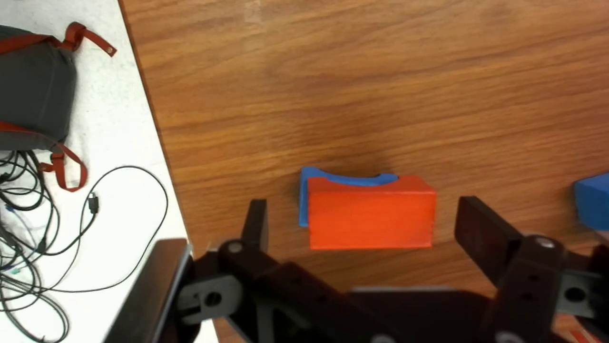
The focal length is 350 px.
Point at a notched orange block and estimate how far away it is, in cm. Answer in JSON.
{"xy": [377, 217], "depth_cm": 17.5}
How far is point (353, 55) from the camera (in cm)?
20.7
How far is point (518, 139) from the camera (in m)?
0.22
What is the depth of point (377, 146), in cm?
21.9
